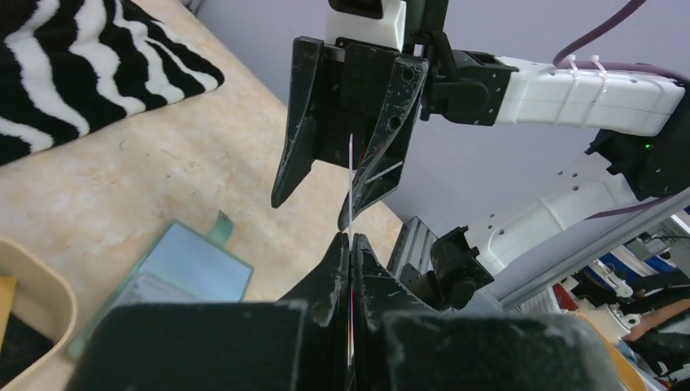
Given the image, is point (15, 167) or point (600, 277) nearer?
point (15, 167)

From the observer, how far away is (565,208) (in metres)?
0.428

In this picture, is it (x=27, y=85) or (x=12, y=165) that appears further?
(x=27, y=85)

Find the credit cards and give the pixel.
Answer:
(350,179)

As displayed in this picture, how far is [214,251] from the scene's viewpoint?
370 millimetres

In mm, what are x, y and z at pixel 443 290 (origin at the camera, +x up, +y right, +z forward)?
(-134, 131, 495)

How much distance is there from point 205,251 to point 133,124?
195mm

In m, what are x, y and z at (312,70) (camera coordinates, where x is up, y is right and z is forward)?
(0.089, -0.027, 0.249)

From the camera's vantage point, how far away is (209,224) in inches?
15.99

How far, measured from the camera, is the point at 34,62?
1.116ft

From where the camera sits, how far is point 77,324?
256 millimetres

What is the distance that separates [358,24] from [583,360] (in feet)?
0.855

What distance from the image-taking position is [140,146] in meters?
0.411

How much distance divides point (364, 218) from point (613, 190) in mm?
390

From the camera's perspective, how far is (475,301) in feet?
2.480

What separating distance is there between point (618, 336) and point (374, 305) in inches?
60.33

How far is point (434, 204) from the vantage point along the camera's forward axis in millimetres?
829

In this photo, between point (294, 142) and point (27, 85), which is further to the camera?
point (27, 85)
